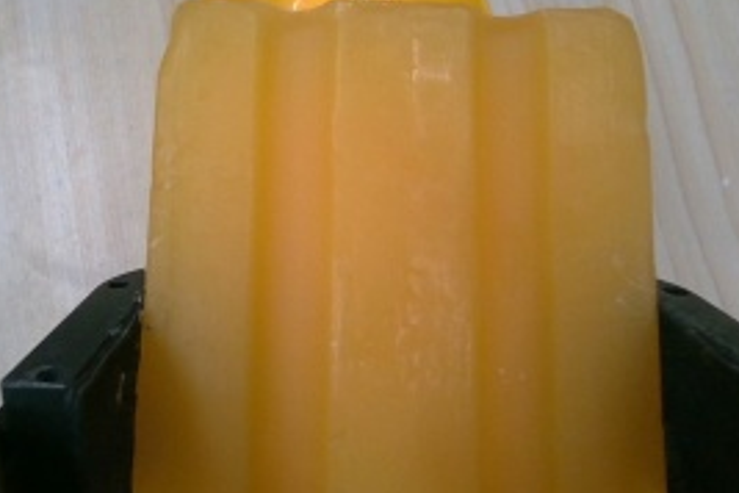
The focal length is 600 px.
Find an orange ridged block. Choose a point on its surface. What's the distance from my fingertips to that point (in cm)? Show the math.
Where the fingertips would meet: at (373, 292), depth ≈ 11.2 cm
Orange ridged block: at (397, 419), depth ≈ 7.4 cm
Forward = object depth - fingertip depth = 7.4 - 11.2 = -3.8 cm
Right of the fingertips ≈ 0.0 cm
Down from the fingertips ≈ 1.3 cm
Total distance = sqrt(forward^2 + right^2 + down^2) = sqrt((-3.8)^2 + 0.0^2 + 1.3^2) = 4.0 cm
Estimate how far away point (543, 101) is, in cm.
8.1
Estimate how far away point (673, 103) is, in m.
0.21
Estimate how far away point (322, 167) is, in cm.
7.8
